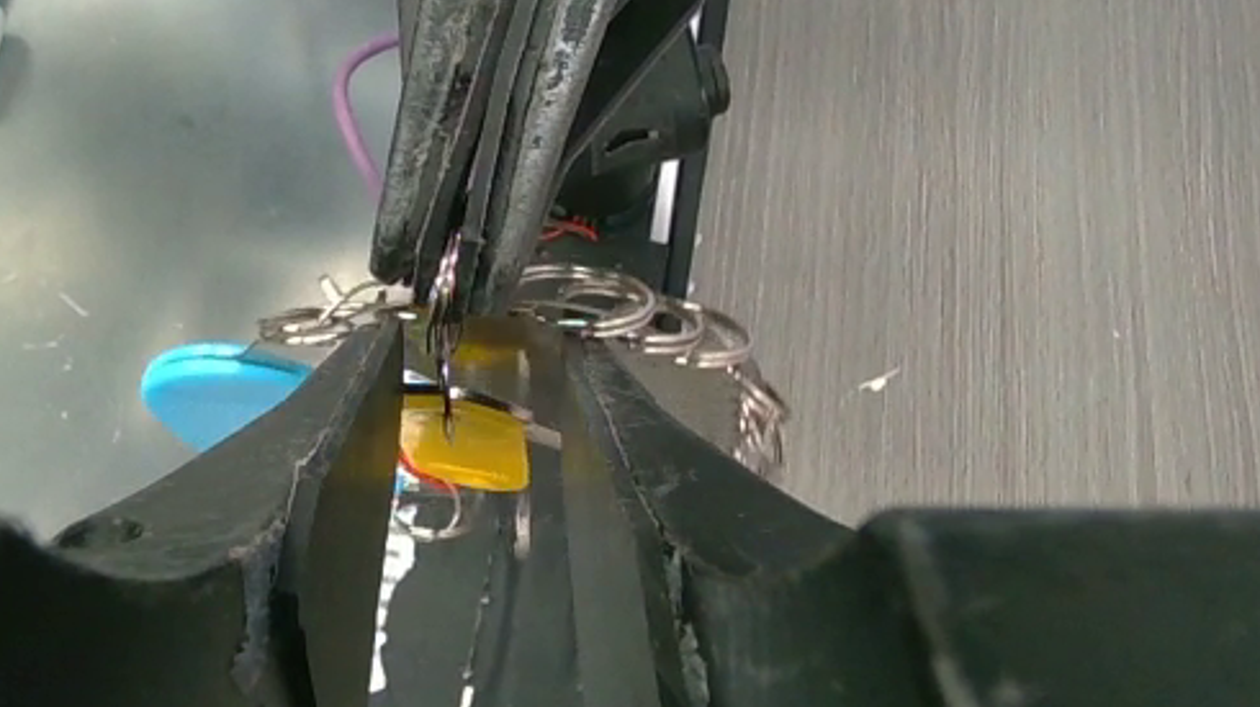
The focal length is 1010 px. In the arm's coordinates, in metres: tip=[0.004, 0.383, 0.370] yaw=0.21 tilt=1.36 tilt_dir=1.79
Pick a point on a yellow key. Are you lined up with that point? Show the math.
Yellow key: pixel (482, 456)
Going straight down, the gripper lands at: (475, 356)
Gap right in the image ≈ 0.000 m
Gap up in the image ≈ -0.009 m
Image right, in the arm's axes = (cos(yaw), sin(yaw)) = (cos(0.21), sin(0.21)) = (0.978, 0.208)
Image up, in the arm's axes = (-sin(yaw), cos(yaw)) = (-0.208, 0.978)
Move = gap right × image right + gap up × image up = 0.000 × (0.978, 0.208) + (-0.009) × (-0.208, 0.978) = (0.002, -0.009) m
Target = tip + move = (0.004, 0.383) + (0.002, -0.009) = (0.006, 0.374) m
Length of the move = √(0.002² + (-0.009)²) = 0.009 m
Lined up (within 0.02 m)? 0.009 < 0.02, so yes
